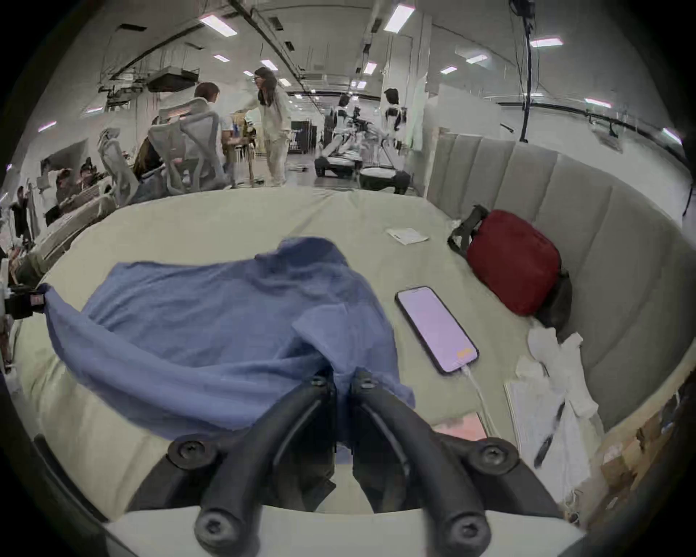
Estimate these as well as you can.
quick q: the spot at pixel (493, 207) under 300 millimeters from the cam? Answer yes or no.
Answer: No
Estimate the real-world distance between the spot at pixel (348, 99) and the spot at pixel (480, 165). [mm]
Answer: My estimate is 3461 millimeters.
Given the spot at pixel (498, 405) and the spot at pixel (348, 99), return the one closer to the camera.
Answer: the spot at pixel (498, 405)
